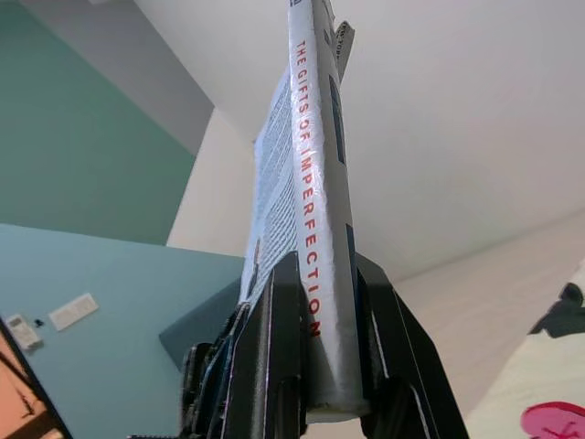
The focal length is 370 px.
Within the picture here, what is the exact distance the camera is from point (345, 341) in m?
0.073

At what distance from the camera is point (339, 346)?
7.3 cm

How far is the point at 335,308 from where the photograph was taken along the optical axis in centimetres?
7.6

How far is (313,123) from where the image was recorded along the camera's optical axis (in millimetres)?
109

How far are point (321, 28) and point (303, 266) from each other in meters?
0.095

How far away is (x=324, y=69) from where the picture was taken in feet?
0.405

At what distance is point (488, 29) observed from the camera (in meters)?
0.823

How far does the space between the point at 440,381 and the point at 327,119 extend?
7.5cm

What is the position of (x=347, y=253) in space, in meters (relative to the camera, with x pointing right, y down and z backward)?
(0.013, 0.010, -0.084)

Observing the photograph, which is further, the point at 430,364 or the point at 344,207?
the point at 344,207

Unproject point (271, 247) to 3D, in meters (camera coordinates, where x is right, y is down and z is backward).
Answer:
(-0.008, 0.014, -0.141)

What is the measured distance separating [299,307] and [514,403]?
0.596m

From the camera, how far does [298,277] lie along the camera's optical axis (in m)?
0.083

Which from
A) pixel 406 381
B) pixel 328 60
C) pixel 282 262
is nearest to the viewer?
pixel 406 381

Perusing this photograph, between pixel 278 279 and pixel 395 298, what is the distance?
0.026m

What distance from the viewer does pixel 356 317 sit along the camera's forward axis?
77 mm

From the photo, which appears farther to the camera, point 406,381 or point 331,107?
point 331,107

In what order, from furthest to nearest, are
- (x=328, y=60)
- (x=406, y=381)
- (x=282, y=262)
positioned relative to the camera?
1. (x=328, y=60)
2. (x=282, y=262)
3. (x=406, y=381)

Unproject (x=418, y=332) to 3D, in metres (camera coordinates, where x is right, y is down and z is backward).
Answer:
(0.025, 0.024, -0.072)

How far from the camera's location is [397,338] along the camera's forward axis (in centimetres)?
7.0

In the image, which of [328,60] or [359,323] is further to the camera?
[328,60]

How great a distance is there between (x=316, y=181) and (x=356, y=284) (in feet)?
0.095
